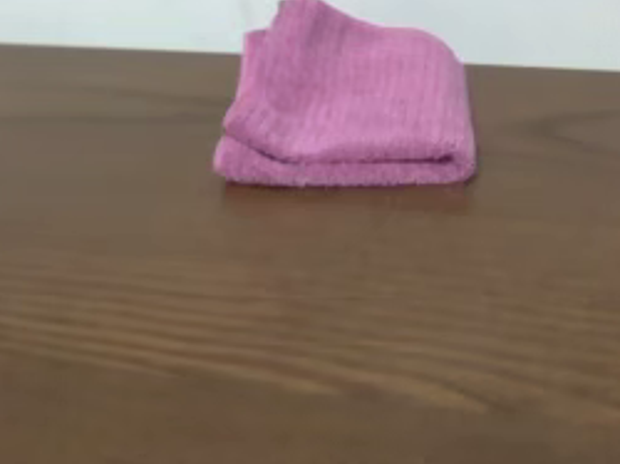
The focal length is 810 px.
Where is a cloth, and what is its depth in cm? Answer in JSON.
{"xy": [350, 107], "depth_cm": 48.5}
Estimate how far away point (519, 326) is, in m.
0.371
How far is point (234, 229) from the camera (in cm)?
44.0
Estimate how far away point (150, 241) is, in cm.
43.2
